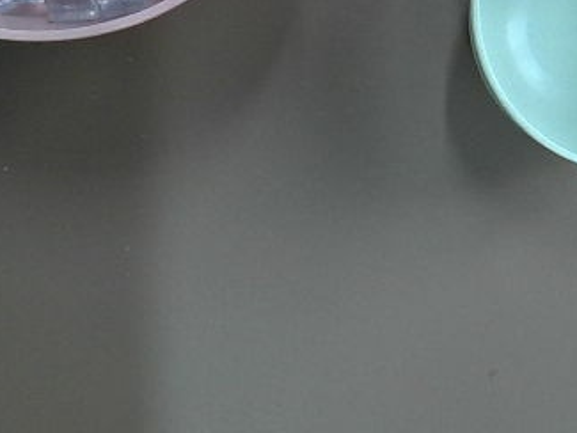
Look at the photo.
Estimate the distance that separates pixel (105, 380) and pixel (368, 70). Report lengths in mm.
187
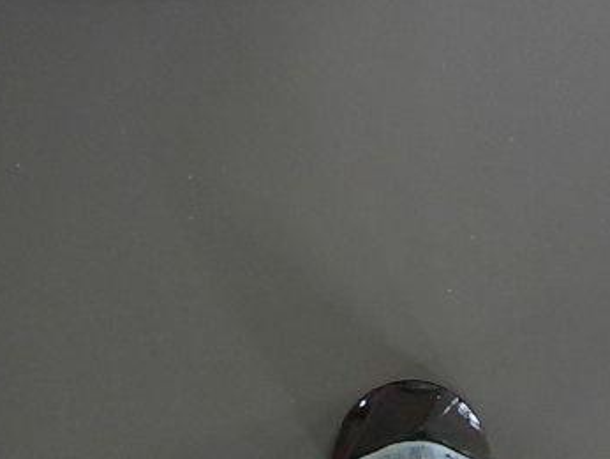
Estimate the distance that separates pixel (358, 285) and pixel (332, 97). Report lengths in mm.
82
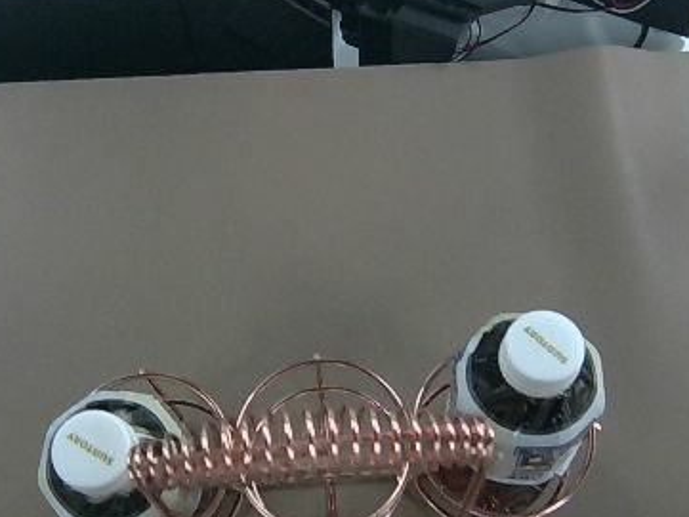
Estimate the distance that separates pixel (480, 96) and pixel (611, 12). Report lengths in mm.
180
